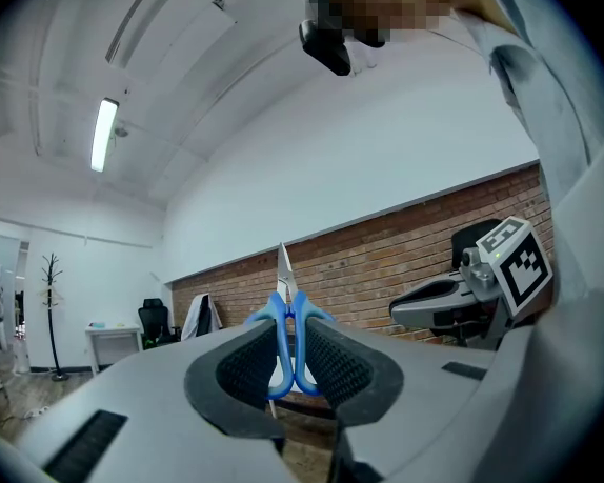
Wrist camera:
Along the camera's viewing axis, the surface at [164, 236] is 267.2cm out.
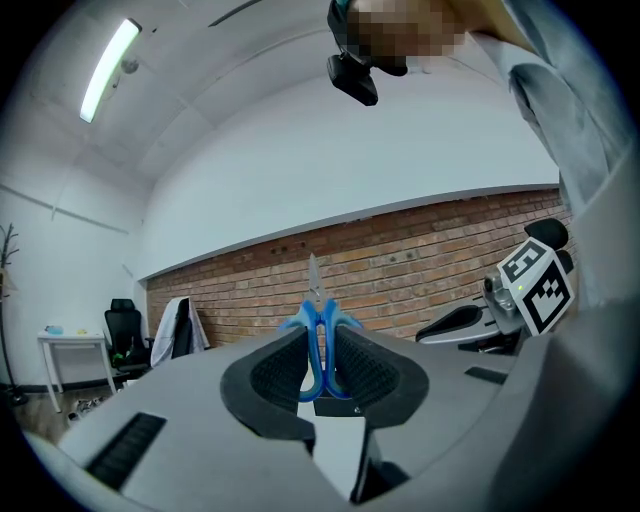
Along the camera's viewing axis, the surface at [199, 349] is 81.0cm out.
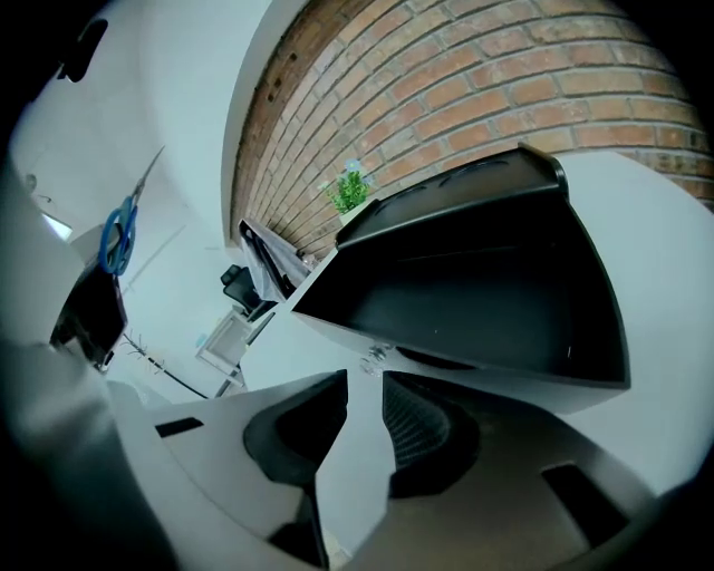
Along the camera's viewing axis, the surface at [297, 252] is 122.3cm out.
